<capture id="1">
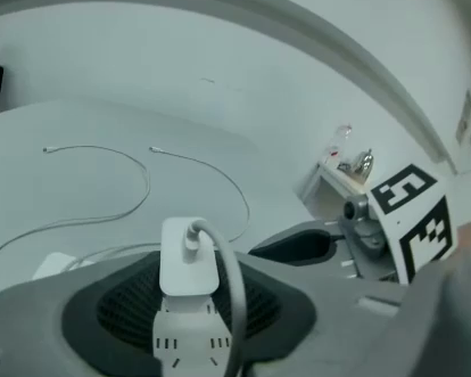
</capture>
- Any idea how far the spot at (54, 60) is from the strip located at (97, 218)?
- approximately 133.6 cm
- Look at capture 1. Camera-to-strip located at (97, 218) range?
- approximately 17.7 cm
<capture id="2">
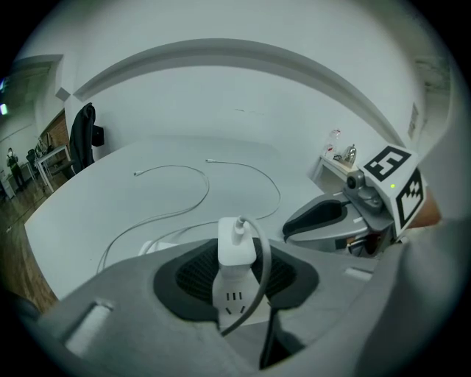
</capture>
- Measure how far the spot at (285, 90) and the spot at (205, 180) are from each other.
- approximately 97.9 cm
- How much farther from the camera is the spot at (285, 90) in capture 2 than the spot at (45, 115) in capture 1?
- 37.2 cm
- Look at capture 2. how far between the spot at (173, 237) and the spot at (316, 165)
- approximately 133.3 cm
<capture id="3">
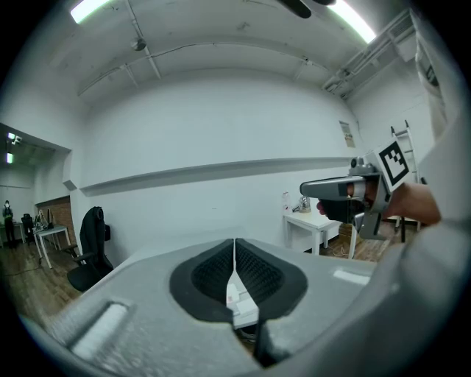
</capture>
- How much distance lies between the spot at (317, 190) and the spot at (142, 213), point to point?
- approximately 174.5 cm
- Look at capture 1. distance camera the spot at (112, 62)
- approximately 65.9 cm
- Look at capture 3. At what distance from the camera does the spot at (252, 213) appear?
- approximately 135.1 cm
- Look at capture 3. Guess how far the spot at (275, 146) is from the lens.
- approximately 128.3 cm
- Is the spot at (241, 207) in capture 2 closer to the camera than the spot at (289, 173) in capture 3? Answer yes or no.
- yes
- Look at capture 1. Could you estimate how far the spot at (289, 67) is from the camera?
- approximately 86.7 cm
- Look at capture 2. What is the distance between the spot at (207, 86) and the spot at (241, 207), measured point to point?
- approximately 99.4 cm
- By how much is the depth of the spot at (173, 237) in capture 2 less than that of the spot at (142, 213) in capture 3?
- 104.0 cm
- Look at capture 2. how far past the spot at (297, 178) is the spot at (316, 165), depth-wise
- approximately 61.4 cm
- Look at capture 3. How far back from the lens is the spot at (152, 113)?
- approximately 111.9 cm
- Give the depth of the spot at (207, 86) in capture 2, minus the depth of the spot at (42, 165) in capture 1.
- 51.9 cm
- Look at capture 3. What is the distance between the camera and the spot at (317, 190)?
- approximately 15.2 cm
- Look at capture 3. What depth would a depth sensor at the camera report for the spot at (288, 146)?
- approximately 131.1 cm
